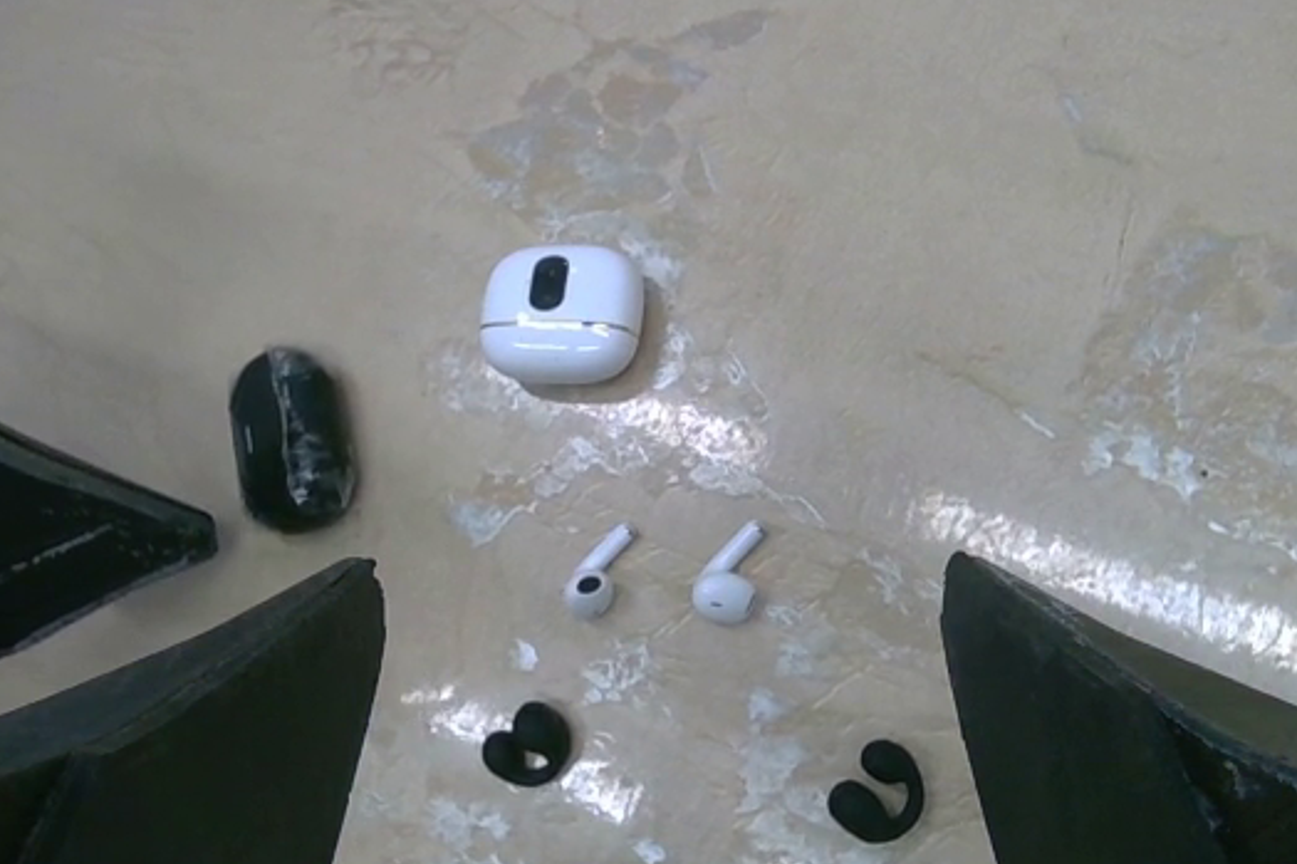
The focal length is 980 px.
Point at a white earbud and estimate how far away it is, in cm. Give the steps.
Location: (723, 595)
Edges: (721, 622), (731, 538)
Size in the image = √((731 − 721)² + (622 − 538)²) = 85 px
Actual size ≈ 2.5 cm
Distance = focal length × actual size / size in the image = 980 × 2.5 / 85 = 28.8 cm
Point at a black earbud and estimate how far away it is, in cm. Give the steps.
Location: (540, 731)
Edges: (499, 779), (561, 718)
Size in the image = √((561 − 499)² + (779 − 718)²) = 87 px
Actual size ≈ 2.7 cm
Distance = focal length × actual size / size in the image = 980 × 2.7 / 87 = 30.4 cm
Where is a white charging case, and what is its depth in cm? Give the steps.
Location: (563, 303)
Edges: (483, 315), (642, 315)
Size in the image = 642 − 483 = 159 px
Actual size ≈ 5.2 cm
Distance = focal length × actual size / size in the image = 980 × 5.2 / 159 = 32.1 cm
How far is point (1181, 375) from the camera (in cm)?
26.6
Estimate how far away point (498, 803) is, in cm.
29.8
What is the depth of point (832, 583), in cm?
28.3
